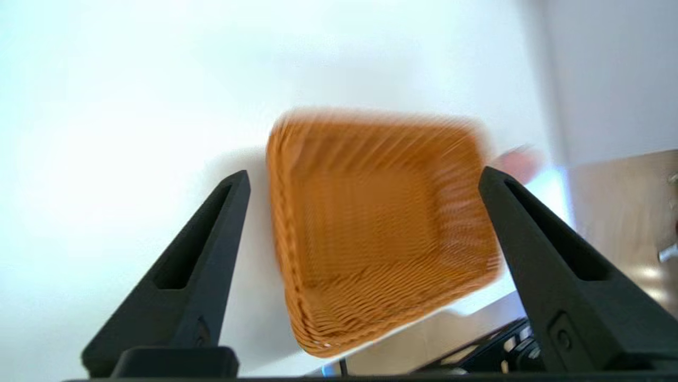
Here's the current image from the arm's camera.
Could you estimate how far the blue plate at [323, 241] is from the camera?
I can't see the blue plate here.

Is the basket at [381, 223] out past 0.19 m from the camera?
Yes.

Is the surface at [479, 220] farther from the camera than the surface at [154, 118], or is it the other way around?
the surface at [479, 220]

